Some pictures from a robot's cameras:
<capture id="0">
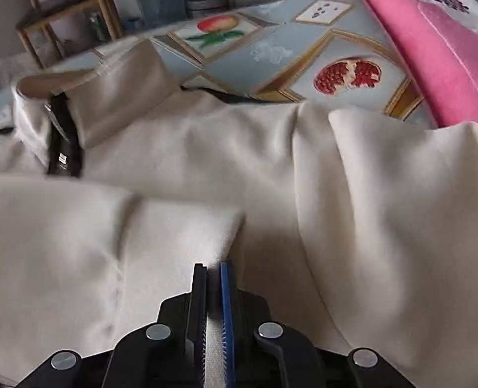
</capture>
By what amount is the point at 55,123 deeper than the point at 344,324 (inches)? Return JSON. {"result_in": 4}
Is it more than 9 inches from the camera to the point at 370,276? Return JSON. {"result": false}
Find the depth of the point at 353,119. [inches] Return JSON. {"result_in": 7}
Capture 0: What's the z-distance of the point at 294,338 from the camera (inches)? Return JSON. {"result_in": 3}
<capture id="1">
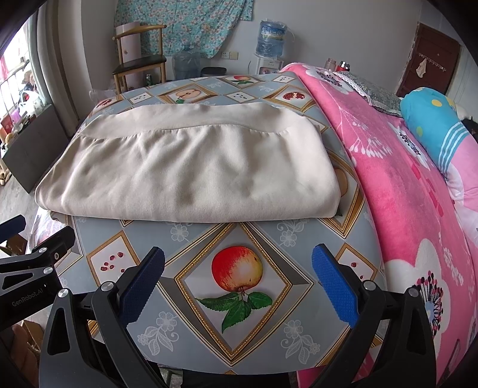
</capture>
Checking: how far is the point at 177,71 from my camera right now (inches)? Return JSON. {"result_in": 56}
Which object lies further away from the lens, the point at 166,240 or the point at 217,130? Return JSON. {"result": "point at 217,130"}
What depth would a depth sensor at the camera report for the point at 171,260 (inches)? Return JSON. {"result_in": 8}
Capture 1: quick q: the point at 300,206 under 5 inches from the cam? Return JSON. {"result": false}
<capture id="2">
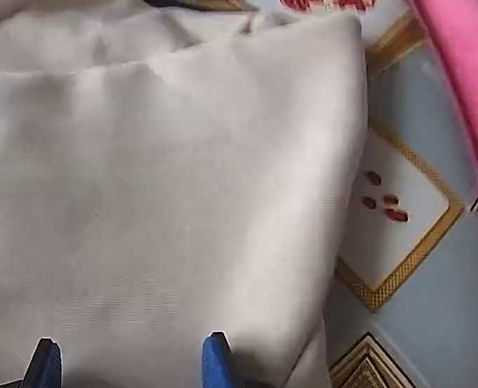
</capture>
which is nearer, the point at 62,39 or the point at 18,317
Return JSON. {"result": "point at 18,317"}
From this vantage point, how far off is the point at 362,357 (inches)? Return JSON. {"result_in": 6}
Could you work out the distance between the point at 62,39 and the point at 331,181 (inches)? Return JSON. {"result_in": 6}
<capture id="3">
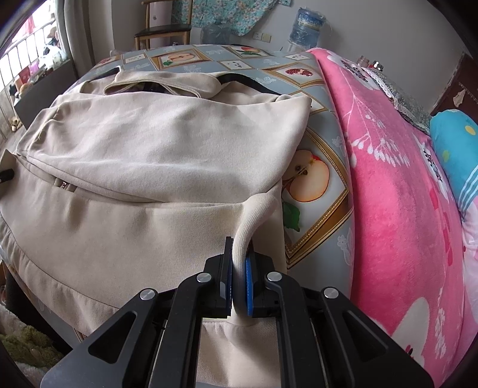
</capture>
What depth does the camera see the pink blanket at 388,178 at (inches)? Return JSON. {"result_in": 8}
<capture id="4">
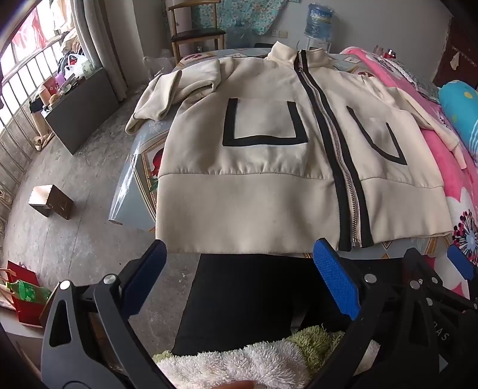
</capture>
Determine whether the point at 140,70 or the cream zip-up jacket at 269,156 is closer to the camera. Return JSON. {"result": "cream zip-up jacket at 269,156"}
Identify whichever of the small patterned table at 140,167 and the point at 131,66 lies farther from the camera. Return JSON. {"result": "point at 131,66"}
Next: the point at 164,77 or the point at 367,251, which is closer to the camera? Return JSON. {"result": "point at 367,251"}
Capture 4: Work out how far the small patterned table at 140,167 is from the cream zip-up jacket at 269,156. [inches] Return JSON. {"result_in": 7}
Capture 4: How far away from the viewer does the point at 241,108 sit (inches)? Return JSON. {"result_in": 12}
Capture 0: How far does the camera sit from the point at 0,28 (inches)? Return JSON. {"result_in": 41}
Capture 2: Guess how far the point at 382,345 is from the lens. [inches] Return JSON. {"result_in": 6}
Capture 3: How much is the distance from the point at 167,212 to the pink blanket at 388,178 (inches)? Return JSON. {"result_in": 11}
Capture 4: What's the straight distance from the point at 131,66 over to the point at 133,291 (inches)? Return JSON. {"result_in": 75}
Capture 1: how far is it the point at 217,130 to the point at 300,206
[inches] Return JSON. {"result_in": 7}
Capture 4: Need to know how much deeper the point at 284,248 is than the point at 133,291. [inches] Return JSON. {"result_in": 5}
